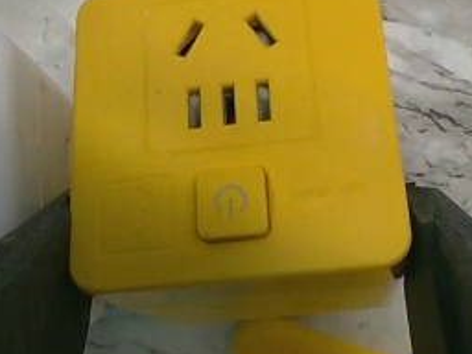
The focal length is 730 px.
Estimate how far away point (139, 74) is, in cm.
13.2
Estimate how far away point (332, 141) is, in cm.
12.4
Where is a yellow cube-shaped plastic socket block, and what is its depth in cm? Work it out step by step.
Position in the image: (236, 168)
Edge pixels: (73, 168), (397, 129)
Span in the image = sqrt((397 - 73)^2 + (168 - 129)^2) = 326 px
Real span: about 5.8 cm
Distance from the camera = focal length * real span / span in the image = 730 * 5.8 / 326 = 13.0 cm
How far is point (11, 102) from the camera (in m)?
0.14
